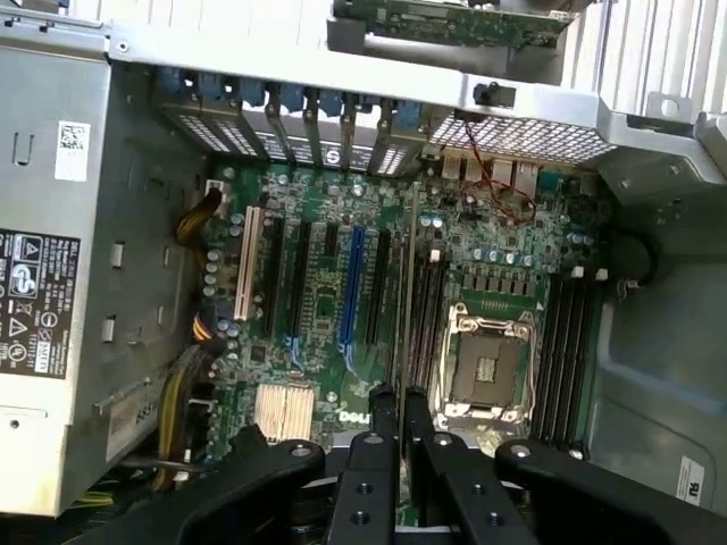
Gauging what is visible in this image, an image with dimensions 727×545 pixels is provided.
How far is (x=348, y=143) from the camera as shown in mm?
274

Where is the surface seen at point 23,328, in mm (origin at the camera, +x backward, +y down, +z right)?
(-198, 23, -152)

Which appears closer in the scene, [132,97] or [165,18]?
[132,97]

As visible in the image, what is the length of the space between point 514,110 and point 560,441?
0.280m

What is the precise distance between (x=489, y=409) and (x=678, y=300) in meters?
0.157

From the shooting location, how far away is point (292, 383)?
35.3 cm

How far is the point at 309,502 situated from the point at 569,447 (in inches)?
12.84

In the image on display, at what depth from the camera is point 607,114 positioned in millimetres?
219

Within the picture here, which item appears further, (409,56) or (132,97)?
(409,56)

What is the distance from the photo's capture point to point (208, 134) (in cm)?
28.6

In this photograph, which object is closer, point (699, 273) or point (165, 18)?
point (699, 273)

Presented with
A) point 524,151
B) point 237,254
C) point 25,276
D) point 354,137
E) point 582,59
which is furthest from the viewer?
point 582,59

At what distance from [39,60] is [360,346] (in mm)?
262

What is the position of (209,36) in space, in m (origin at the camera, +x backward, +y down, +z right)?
(-0.194, -0.105, -0.067)

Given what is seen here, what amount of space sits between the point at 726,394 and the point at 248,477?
10.60 inches

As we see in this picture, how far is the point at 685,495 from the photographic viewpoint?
26.4 cm

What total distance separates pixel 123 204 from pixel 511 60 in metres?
0.311

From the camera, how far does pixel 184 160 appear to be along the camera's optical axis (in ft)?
0.981

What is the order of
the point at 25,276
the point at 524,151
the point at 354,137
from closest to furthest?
the point at 25,276
the point at 354,137
the point at 524,151

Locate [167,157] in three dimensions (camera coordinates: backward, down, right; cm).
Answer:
(-26.8, -7.3, -11.8)

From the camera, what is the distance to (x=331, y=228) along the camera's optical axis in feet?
1.129

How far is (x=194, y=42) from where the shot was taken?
19.4 cm

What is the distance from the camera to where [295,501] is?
9.8 cm
